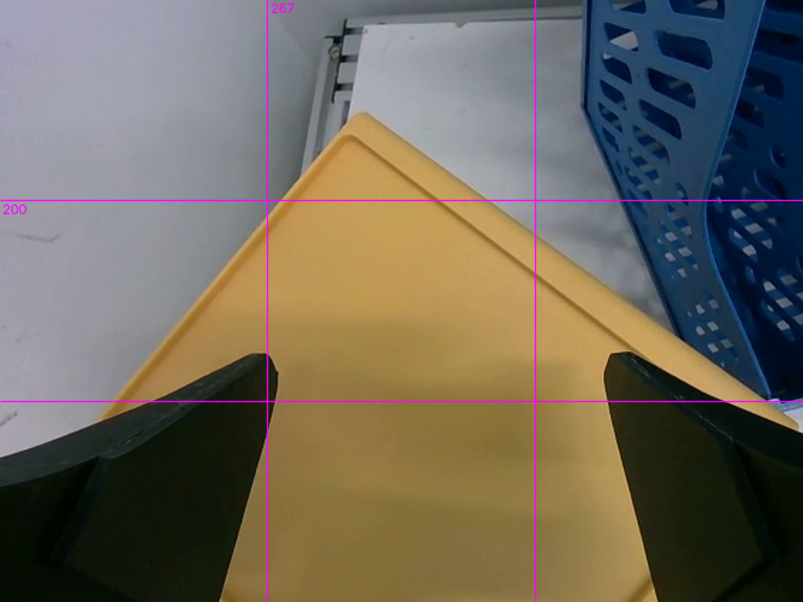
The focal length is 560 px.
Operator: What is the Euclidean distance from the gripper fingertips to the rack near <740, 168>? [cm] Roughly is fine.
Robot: The fingertips are 24cm from the rack near <740, 168>.
